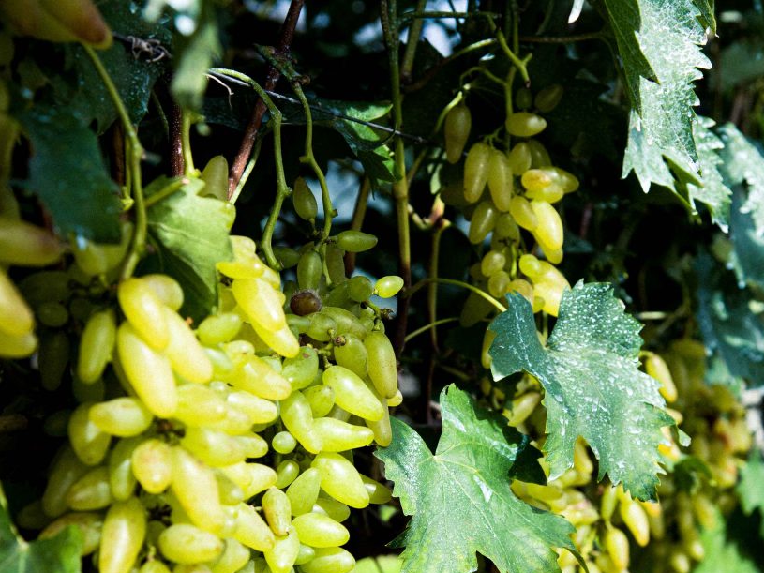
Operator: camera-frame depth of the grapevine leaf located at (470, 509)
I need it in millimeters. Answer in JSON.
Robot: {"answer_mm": 760}
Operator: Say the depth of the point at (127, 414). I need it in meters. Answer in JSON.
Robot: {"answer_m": 0.590}
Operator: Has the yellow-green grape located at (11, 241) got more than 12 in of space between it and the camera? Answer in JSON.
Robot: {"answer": true}
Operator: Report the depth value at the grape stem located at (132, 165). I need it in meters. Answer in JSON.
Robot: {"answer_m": 0.607}
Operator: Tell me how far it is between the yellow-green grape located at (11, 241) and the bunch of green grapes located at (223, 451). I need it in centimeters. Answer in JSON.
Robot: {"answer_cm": 12.8}
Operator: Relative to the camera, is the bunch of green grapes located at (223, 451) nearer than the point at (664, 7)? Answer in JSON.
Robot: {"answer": true}
